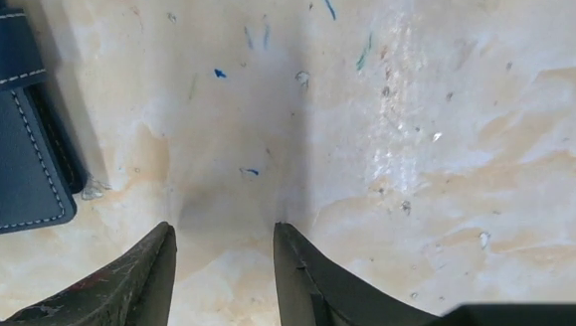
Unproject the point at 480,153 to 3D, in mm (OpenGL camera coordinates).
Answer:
(61, 3, -145)

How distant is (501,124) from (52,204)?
5.83 inches

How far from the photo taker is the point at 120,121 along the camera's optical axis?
0.453 ft

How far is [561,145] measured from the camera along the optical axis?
5.72 inches

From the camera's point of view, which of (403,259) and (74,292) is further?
(403,259)

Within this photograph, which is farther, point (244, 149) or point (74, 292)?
point (244, 149)

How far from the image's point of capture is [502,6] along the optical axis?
0.426 feet

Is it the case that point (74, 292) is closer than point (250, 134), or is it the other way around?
point (74, 292)

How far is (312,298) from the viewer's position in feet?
0.27

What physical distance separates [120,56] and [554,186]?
14.6cm

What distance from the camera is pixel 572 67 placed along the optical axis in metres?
0.14

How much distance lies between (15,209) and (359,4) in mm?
130

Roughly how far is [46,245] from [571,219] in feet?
0.61

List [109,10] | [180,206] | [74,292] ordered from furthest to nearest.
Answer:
[180,206] > [109,10] > [74,292]

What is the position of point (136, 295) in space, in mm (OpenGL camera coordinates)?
(-32, -28, -87)

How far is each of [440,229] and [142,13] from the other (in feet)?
0.40

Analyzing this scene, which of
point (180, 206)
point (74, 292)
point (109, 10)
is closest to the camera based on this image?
point (74, 292)

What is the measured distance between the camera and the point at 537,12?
0.429ft

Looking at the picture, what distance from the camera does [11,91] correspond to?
0.395ft

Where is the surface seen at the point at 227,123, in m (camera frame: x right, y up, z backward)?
(-0.020, 0.013, -0.140)

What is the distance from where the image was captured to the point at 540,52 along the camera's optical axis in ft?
0.44

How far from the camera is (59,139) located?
137 mm

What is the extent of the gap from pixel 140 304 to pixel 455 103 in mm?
108
